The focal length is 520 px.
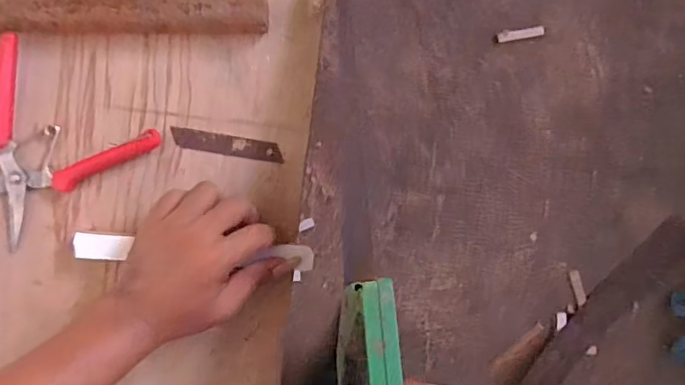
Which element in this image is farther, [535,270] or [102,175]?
[535,270]

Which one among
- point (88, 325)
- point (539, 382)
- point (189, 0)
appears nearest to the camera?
point (88, 325)

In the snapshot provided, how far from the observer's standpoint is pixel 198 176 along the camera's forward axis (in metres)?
0.466

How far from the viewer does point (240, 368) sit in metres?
0.469

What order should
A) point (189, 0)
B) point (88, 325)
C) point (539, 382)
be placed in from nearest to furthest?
point (88, 325)
point (189, 0)
point (539, 382)

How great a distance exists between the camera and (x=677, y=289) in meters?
1.205

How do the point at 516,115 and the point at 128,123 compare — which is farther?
the point at 516,115

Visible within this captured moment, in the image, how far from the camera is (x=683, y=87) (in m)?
1.240

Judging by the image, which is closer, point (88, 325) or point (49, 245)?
point (88, 325)

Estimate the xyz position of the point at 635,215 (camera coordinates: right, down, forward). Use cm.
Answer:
(71.0, 5.5, 127.0)

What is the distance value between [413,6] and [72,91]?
88.7 centimetres

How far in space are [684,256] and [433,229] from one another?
1.915 feet

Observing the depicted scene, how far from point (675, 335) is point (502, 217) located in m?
0.479

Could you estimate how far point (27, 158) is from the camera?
0.454 m

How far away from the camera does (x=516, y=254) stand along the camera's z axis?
121.1 centimetres

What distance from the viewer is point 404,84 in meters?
1.206

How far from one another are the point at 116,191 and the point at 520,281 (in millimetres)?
985

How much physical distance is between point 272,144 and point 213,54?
96mm

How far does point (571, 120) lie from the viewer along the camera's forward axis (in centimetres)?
121.1

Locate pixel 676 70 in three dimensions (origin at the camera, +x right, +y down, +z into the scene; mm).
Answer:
(790, -288, 1240)

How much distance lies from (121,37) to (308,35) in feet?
0.543

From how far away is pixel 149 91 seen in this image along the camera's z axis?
18.40 inches

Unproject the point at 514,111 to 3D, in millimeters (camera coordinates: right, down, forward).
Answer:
(396, -186, 1210)
